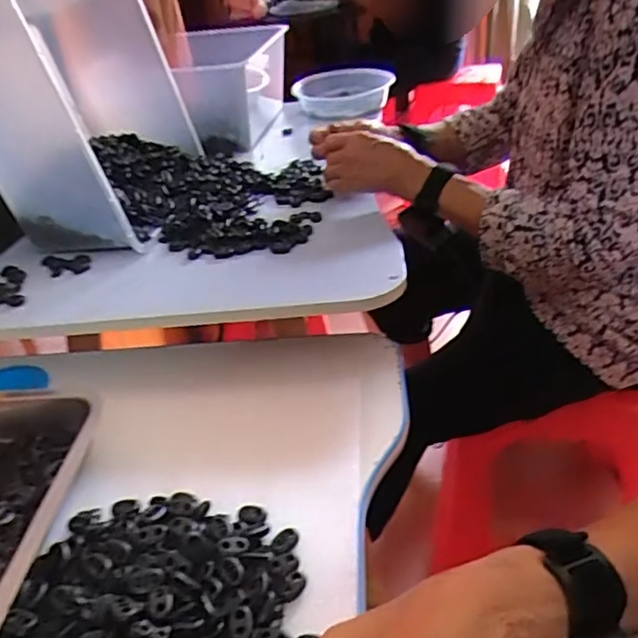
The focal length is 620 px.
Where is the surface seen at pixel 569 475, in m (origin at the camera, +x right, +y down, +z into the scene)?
(0.502, 0.313, 1.235)

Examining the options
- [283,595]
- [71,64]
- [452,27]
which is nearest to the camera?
[283,595]

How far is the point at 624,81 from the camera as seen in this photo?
1.876ft

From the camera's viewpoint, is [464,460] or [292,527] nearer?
[292,527]

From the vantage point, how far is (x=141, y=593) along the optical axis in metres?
0.373

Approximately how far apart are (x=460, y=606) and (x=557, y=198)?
0.481 metres

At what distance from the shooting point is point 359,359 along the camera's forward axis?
0.600 metres

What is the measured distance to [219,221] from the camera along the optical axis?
748 millimetres

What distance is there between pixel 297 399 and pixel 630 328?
0.399 metres

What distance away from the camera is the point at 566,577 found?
311 mm

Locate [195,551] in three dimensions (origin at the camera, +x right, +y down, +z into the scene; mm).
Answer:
(-79, 148, 394)

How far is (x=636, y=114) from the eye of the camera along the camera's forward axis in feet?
1.896

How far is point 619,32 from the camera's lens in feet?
1.857

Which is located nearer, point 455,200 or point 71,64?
point 455,200

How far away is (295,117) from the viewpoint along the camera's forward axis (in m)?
1.144

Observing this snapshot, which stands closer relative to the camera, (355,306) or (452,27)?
(355,306)

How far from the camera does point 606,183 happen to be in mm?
607

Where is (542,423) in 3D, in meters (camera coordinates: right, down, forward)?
(0.287, 0.134, 0.794)

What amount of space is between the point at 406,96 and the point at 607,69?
194.3 centimetres

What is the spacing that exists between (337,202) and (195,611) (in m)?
0.541

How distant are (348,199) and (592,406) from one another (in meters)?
0.404

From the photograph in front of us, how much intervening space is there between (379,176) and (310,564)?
46.8 centimetres

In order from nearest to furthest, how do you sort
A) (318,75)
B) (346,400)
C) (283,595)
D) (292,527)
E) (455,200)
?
(283,595) < (292,527) < (346,400) < (455,200) < (318,75)
